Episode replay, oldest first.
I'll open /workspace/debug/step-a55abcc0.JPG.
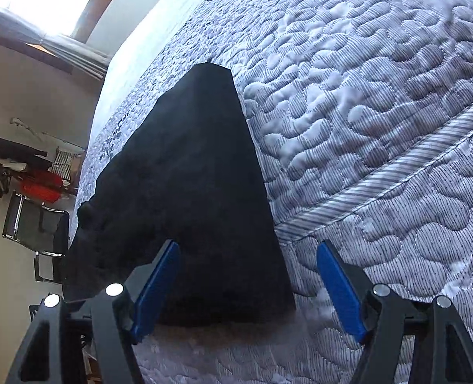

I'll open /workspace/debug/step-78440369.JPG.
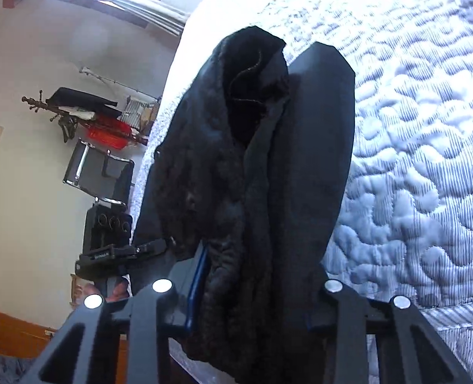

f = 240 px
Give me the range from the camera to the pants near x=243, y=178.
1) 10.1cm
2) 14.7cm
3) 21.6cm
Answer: 1)
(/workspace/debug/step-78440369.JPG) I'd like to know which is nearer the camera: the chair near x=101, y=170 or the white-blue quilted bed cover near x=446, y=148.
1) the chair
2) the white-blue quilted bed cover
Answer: 2)
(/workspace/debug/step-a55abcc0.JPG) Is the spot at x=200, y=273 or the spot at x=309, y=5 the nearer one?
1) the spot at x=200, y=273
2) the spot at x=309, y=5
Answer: 1)
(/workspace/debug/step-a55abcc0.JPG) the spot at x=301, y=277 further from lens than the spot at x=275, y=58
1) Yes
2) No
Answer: 2)
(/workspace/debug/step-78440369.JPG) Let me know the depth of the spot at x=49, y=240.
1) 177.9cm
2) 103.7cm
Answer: 1)
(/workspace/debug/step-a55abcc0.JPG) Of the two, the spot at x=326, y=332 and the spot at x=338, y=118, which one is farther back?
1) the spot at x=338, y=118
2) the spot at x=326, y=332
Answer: 1)
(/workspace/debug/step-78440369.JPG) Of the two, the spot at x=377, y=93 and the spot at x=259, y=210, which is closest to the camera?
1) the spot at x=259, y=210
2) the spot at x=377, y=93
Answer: 1)
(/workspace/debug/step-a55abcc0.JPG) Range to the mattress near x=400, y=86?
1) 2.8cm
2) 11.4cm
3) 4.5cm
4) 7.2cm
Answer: 2)
